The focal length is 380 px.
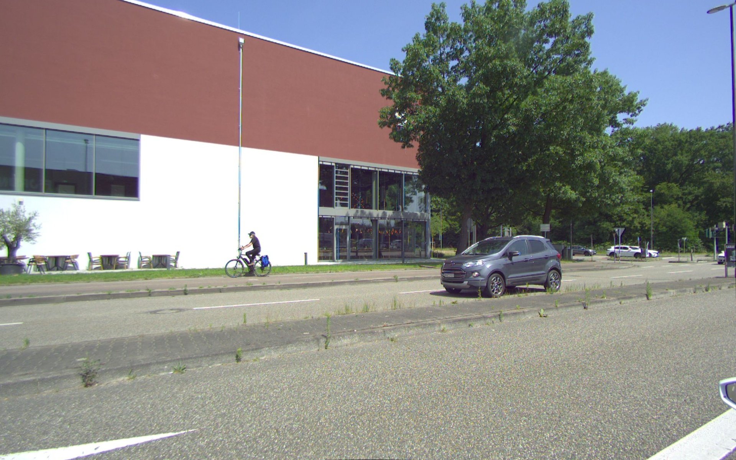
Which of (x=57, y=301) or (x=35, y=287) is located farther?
(x=35, y=287)

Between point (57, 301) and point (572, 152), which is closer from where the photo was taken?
point (57, 301)

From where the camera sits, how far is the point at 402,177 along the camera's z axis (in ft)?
99.9

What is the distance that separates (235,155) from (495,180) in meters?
16.1

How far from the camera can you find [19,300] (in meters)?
9.88

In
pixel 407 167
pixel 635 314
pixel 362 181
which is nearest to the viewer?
pixel 635 314

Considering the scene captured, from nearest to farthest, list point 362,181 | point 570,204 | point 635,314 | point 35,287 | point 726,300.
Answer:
point 635,314
point 726,300
point 35,287
point 362,181
point 570,204

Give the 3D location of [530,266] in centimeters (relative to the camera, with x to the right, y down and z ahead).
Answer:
(455, 93, 1076)

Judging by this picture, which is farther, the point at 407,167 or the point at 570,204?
the point at 570,204

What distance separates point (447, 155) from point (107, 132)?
61.2ft

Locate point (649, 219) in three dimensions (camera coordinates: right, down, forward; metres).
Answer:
(49.24, -2.22, 66.76)

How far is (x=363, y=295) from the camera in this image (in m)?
10.1

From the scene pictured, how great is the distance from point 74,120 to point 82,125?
39 centimetres

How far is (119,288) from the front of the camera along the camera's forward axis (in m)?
11.2

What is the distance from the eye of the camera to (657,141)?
77.1m

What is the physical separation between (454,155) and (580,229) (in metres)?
62.4

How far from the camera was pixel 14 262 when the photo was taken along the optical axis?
614 inches

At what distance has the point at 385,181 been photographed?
1335 inches

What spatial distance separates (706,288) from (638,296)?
3.67m

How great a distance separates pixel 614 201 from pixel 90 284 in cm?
4082

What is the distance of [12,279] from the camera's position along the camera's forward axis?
12.2m

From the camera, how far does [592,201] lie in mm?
34382

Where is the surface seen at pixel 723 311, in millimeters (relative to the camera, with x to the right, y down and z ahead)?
(7021, 1500, 7513)
